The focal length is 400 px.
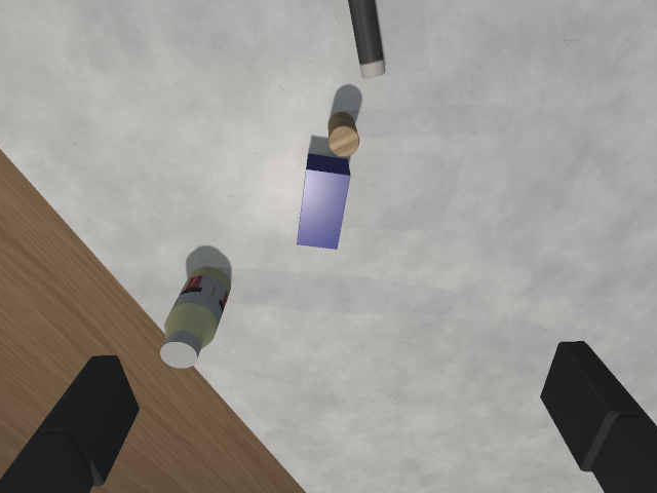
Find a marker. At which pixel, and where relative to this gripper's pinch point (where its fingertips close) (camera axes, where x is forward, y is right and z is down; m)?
(366, 37), offset (0.191, 0.025, -0.185)

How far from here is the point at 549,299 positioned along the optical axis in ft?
1.423

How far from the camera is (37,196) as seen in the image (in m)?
1.159

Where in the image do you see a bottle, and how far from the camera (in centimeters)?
(195, 316), 34.5 centimeters

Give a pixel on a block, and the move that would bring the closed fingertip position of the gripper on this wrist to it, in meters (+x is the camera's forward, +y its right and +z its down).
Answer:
(323, 201), offset (0.228, -0.006, -0.069)

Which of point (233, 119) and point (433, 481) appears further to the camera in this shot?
point (433, 481)

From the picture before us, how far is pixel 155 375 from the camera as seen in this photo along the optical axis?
1519 mm

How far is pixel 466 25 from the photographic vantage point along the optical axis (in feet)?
0.996

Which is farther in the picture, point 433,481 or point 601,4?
point 433,481

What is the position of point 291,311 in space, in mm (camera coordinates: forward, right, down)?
(438, -41, 72)

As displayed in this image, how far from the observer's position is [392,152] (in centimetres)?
35.2

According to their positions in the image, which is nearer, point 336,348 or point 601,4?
point 601,4

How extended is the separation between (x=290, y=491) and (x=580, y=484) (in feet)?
5.376

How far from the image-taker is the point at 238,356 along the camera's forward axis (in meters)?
0.470

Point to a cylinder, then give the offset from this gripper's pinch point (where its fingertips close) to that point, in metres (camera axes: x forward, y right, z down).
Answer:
(343, 135), offset (0.190, 0.008, -0.113)

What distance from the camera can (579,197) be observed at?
375 millimetres

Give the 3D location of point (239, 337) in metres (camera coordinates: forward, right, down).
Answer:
(0.455, -0.102, 0.104)

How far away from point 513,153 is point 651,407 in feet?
1.421

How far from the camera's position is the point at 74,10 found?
0.297m

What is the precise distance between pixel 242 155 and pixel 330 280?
0.155 metres

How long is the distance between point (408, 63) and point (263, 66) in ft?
0.378
